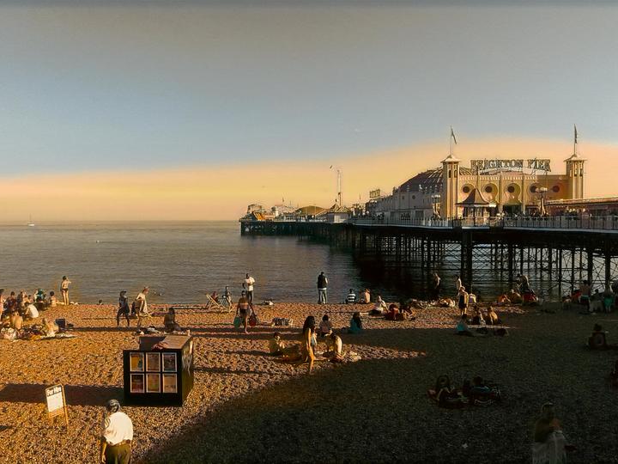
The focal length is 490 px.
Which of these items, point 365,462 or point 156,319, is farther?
point 156,319

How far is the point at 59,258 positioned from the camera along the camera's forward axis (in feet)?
195

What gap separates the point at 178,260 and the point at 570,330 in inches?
1833

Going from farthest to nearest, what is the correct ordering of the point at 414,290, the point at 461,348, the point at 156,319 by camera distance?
1. the point at 414,290
2. the point at 156,319
3. the point at 461,348

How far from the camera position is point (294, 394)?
8971mm

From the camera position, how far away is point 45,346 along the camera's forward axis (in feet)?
41.0

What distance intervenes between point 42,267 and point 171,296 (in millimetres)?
25702

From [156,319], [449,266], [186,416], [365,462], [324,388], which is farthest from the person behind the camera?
[449,266]

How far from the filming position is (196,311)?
770 inches

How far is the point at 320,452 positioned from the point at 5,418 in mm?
5207

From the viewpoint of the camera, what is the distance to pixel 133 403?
8212mm

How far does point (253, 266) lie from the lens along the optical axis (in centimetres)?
4873

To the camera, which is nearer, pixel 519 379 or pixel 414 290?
pixel 519 379

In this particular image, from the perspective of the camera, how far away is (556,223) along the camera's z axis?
28020mm

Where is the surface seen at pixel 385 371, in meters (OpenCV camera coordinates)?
(1.60, 2.94, 10.46)

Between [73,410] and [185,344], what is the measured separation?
2.19 m

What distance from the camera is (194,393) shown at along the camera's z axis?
29.4 feet

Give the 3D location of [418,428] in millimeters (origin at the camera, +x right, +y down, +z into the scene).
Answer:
(1673, 3024, 7680)

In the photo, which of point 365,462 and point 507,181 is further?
point 507,181

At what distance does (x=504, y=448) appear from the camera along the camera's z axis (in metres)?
7.11

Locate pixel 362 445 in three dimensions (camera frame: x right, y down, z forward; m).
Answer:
(0.76, 3.07, 7.11)

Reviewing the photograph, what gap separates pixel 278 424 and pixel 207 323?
888 centimetres

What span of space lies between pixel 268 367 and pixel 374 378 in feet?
7.56
